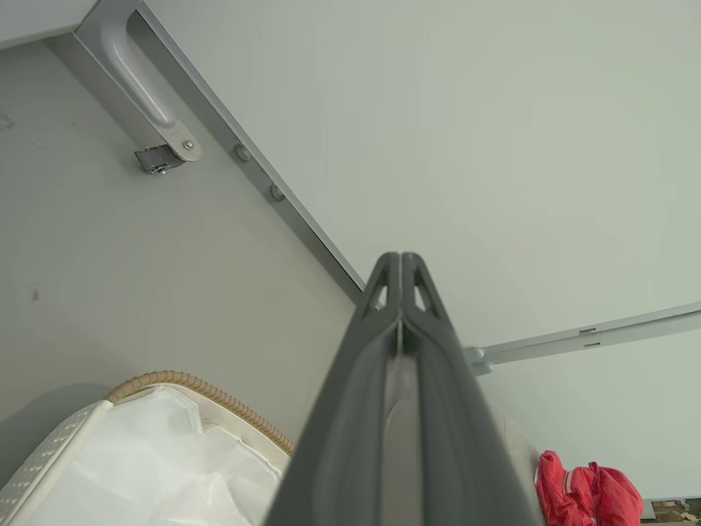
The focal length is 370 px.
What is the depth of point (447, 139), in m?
0.589
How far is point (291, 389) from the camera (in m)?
0.650
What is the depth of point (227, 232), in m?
0.640
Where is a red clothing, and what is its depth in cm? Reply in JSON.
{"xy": [590, 497], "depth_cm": 54.1}
